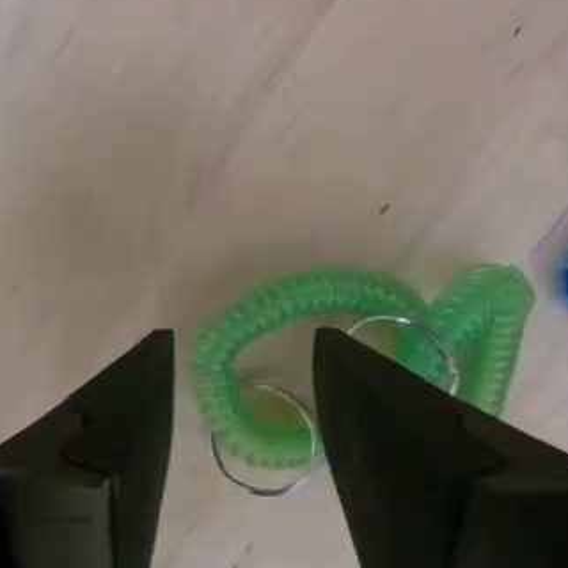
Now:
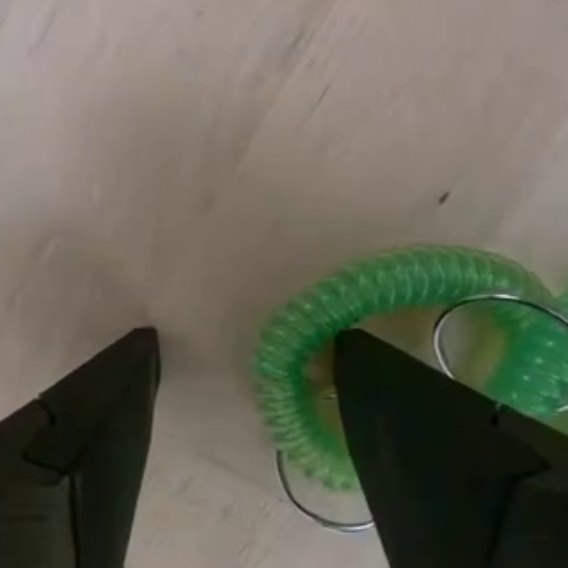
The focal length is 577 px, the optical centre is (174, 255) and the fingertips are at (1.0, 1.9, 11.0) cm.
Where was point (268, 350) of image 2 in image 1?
[204, 349]
